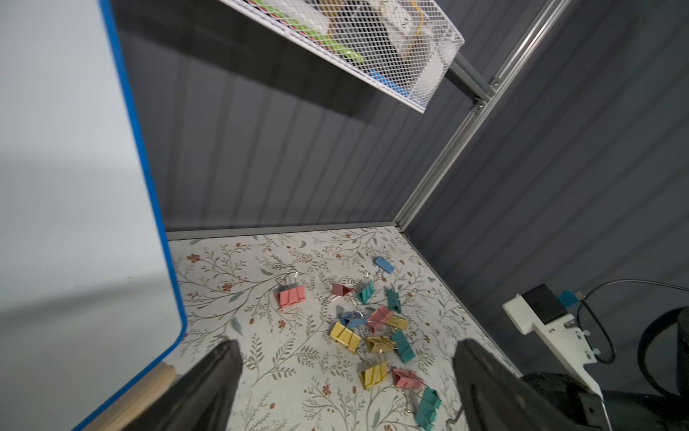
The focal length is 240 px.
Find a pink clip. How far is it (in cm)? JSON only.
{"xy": [405, 379], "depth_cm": 41.0}
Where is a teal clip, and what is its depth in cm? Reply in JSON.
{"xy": [403, 347], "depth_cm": 46.3}
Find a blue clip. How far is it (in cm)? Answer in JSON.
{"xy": [381, 262], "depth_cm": 62.4}
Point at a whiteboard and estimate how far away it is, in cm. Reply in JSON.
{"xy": [94, 320], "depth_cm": 17.3}
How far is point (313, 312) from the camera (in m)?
0.44
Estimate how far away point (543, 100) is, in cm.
60.2
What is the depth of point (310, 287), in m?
0.48
